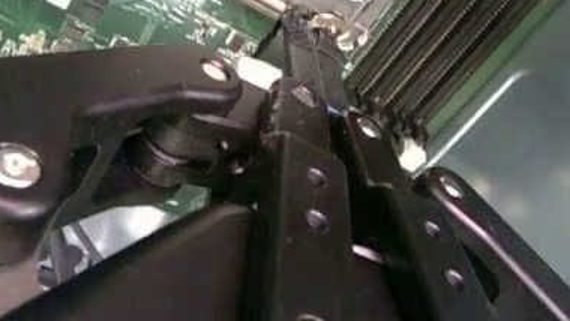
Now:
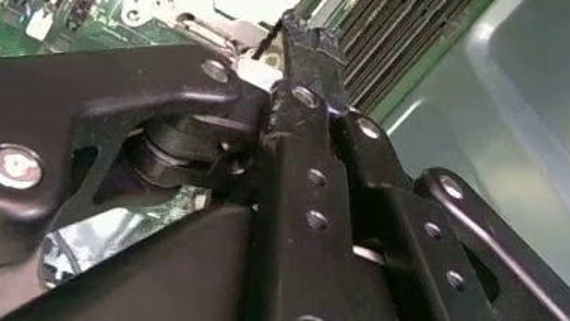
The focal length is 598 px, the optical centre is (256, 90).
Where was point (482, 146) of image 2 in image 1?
out of view
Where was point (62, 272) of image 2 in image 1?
hidden
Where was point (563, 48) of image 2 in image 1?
out of view
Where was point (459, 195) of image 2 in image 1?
on the gripper
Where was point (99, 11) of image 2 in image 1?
out of view
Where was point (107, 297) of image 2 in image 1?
on the gripper
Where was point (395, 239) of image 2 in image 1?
on the gripper
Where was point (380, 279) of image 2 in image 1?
on the gripper
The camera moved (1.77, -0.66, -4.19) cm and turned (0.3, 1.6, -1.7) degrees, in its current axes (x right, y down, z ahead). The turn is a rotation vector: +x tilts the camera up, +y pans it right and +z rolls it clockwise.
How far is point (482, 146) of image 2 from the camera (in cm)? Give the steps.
In image 1: out of view, so can't triangulate
Depth by eye ≈ 21.2 cm
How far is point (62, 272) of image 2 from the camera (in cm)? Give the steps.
In image 1: hidden, so can't triangulate
Depth by eye ≈ 32.1 cm
